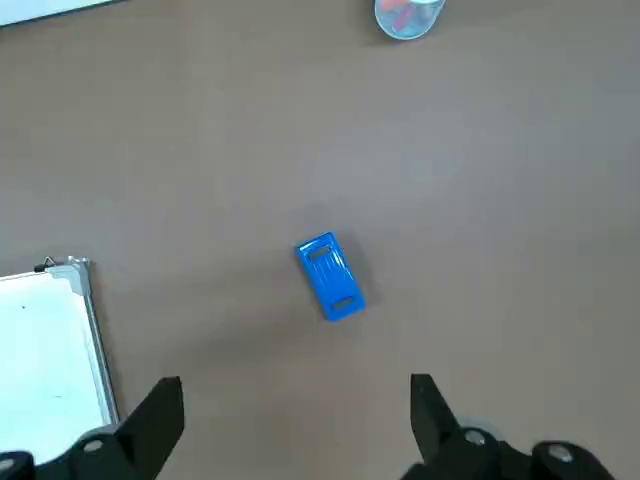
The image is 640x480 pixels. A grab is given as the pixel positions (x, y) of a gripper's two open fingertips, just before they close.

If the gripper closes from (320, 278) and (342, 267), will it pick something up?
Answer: No

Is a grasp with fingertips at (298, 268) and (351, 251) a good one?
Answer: Yes

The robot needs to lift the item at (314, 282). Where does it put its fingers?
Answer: [[307, 285], [356, 263]]

